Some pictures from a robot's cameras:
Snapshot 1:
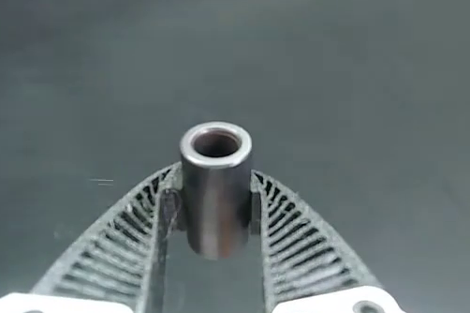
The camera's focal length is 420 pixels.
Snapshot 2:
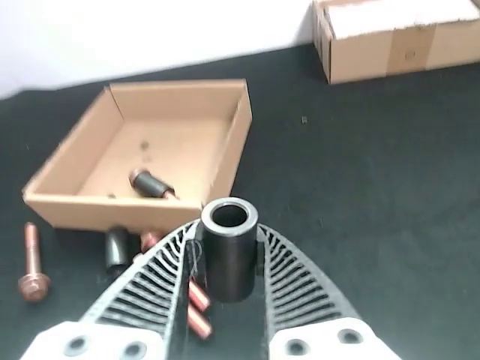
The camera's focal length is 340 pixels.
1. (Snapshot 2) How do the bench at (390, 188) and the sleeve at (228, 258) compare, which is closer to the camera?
That's the sleeve.
